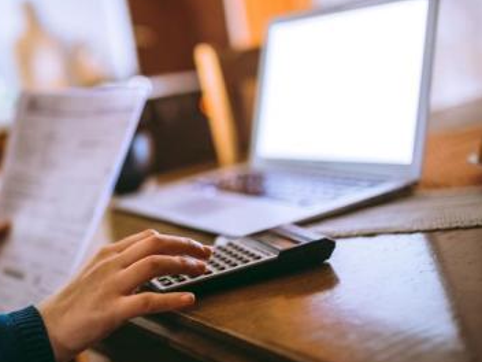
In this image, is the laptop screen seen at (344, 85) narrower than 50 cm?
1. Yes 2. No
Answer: 1. Yes
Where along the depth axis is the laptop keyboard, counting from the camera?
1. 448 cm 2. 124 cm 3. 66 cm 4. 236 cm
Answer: 2. 124 cm
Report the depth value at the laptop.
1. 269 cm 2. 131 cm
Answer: 2. 131 cm
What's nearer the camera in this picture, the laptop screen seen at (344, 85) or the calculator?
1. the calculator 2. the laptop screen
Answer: 1. the calculator
